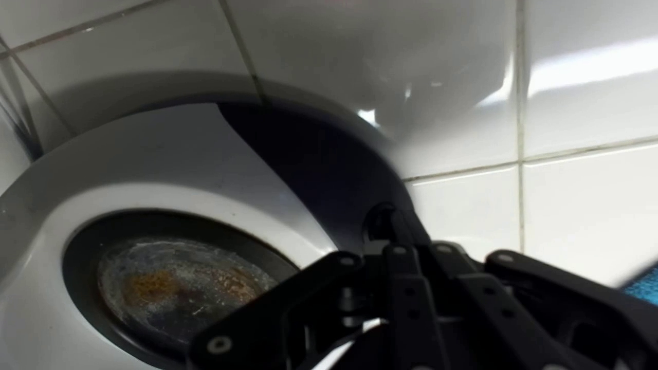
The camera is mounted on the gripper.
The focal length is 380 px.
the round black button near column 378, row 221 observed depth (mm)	162
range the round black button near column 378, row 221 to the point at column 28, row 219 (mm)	158
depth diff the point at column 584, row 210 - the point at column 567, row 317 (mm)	83
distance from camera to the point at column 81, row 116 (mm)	194
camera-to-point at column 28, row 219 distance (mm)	172
